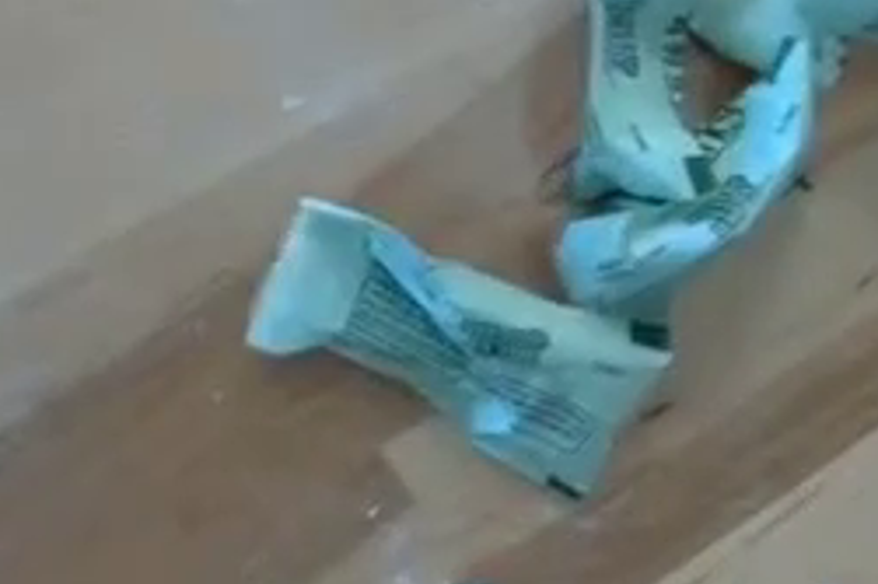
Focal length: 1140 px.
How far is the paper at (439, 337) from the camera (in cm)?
16.6
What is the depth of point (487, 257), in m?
0.170
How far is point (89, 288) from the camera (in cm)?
15.1
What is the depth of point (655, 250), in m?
0.161
